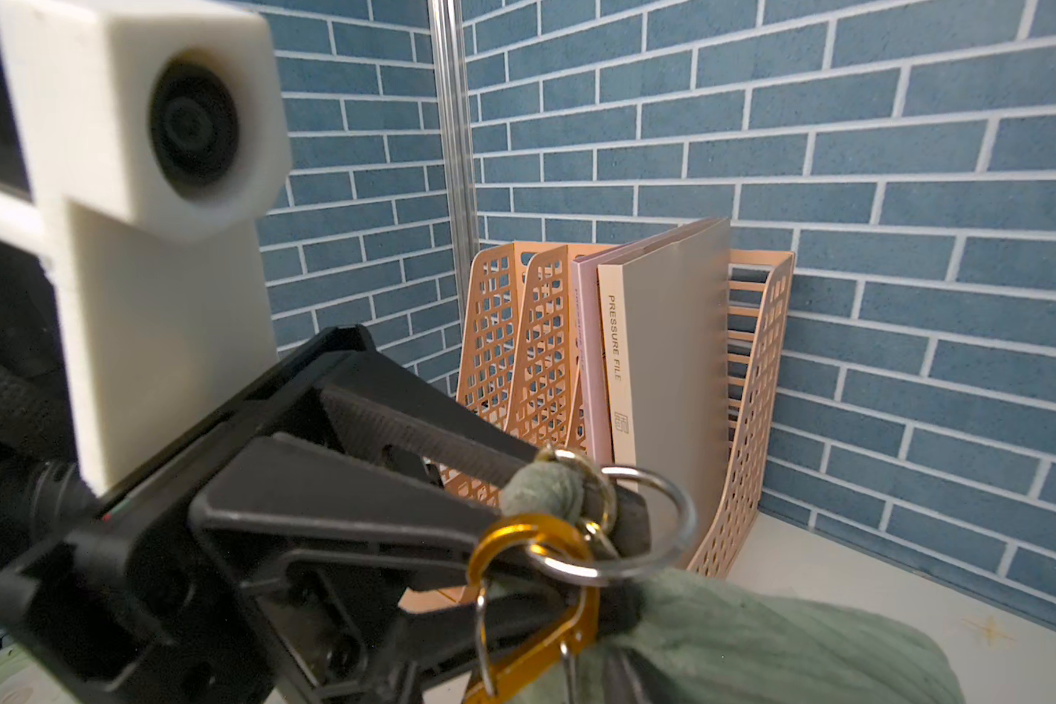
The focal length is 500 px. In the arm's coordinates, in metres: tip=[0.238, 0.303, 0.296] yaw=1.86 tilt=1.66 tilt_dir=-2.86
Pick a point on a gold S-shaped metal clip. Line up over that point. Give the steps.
Gold S-shaped metal clip: pixel (519, 619)
Spot straight below the gripper: (502, 671)
Gap right in the image ≈ 0.004 m
Gap up in the image ≈ 0.006 m
Image right, in the arm's axes = (cos(yaw), sin(yaw)) = (cos(1.86), sin(1.86)) = (-0.285, 0.958)
Image up, in the arm's axes = (-sin(yaw), cos(yaw)) = (-0.958, -0.285)
Move = gap right × image right + gap up × image up = 0.004 × (-0.285, 0.958) + 0.006 × (-0.958, -0.285) = (-0.007, 0.002) m
Goal = tip + move = (0.238, 0.303) + (-0.007, 0.002) = (0.231, 0.305) m
Length of the move = √((-0.007)² + 0.002²) = 0.007 m
Lined up before moving (within 0.02 m)? 0.007 < 0.02, so yes
